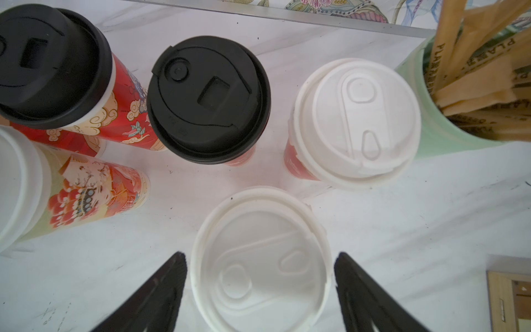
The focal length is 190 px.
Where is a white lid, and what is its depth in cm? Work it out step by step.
Location: (356, 123)
Opposite edges: (342, 187), (371, 62)
Size in the image = √((371 - 342)² + (187 - 62)²) = 128 px
True size ≈ 8.0 cm
Distance = focal length × true size / size in the image = 190 × 8.0 / 128 = 11.9 cm
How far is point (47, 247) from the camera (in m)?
0.277
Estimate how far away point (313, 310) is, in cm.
10.2
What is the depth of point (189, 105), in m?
0.120
